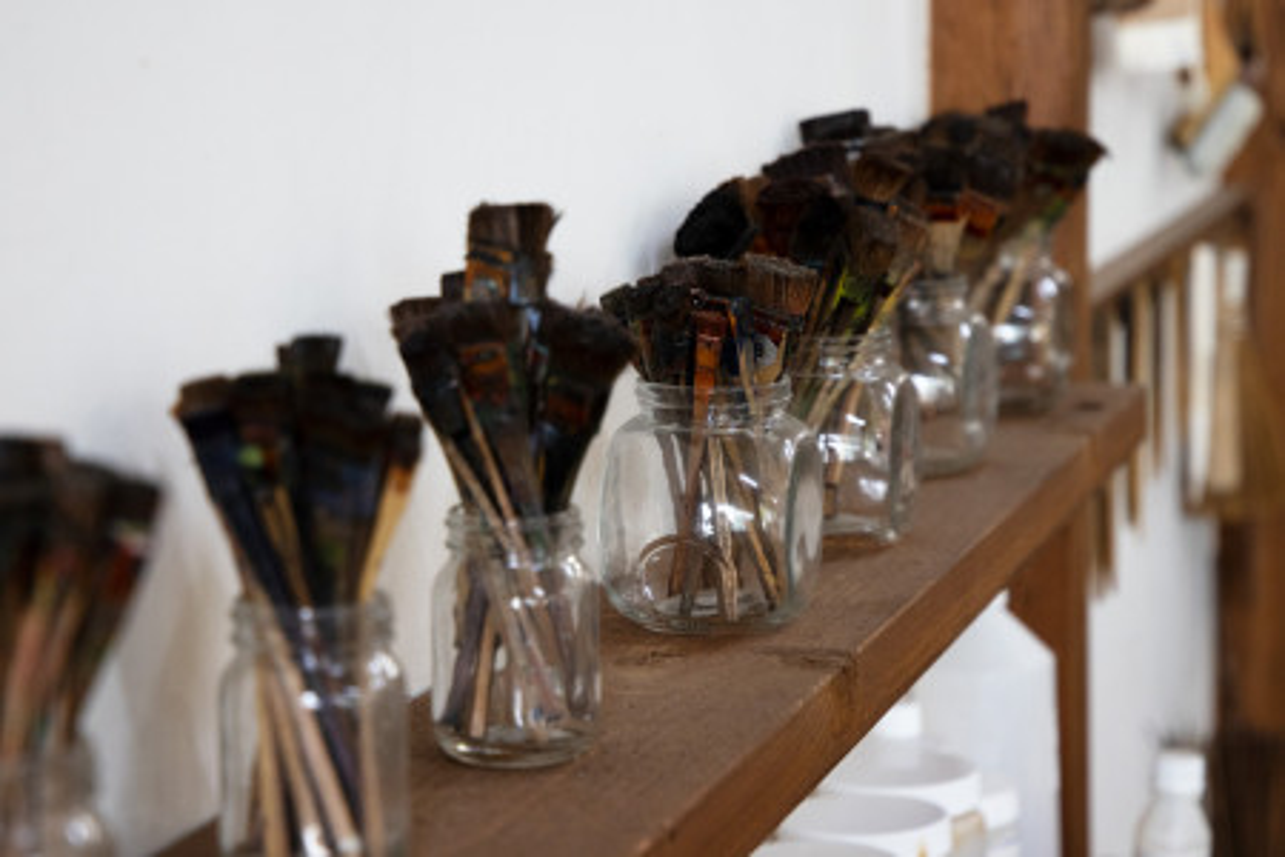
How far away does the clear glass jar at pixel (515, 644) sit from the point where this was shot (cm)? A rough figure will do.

About 159 centimeters from the camera.

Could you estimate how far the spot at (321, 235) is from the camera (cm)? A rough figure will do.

About 166 centimeters.

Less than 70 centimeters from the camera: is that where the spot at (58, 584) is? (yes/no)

No.

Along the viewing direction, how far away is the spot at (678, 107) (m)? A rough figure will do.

The depth is 2.10 meters.

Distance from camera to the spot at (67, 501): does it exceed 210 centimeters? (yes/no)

No.

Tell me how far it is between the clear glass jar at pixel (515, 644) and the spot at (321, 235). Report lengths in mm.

It's about 260 millimeters.

